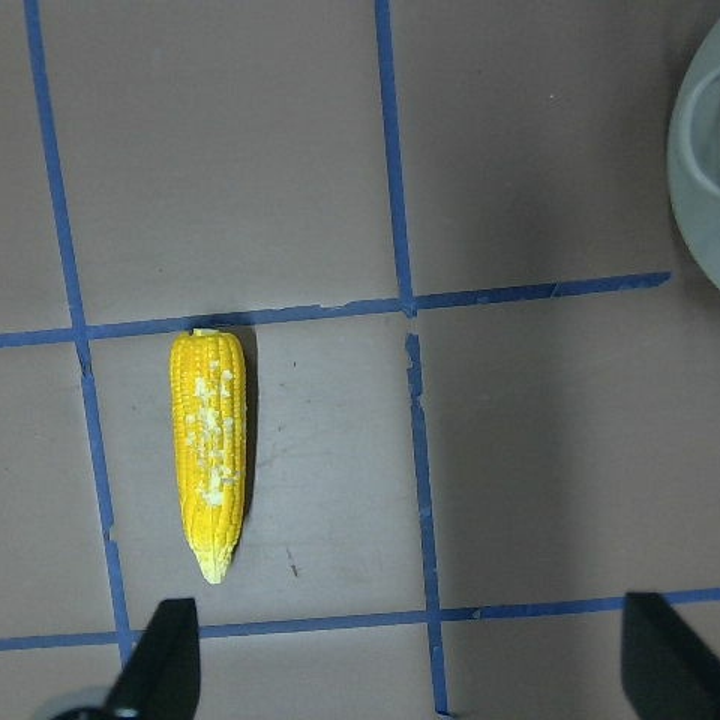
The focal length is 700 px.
Q: If the hand sits mid-frame, which side of it, right or left, has more room to spare because of the corn?
A: right
Q: Which vertical edge of the picture, right or left, is furthest from the corn?
A: right
